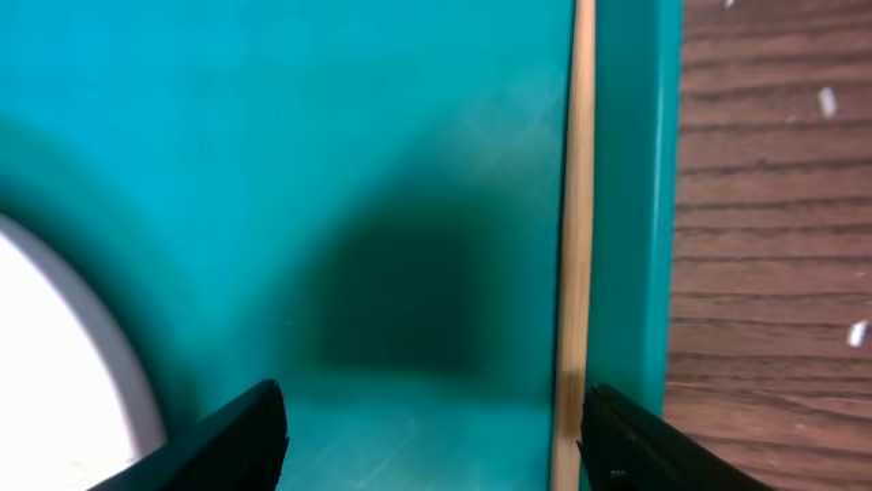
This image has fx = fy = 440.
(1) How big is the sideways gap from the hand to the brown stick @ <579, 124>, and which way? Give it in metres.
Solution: Right 0.036 metres.
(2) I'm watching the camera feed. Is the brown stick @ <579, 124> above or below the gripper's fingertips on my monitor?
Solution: Above.
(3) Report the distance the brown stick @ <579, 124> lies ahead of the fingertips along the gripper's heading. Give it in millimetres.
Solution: Approx. 38 millimetres.
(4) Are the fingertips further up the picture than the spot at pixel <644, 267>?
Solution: No.
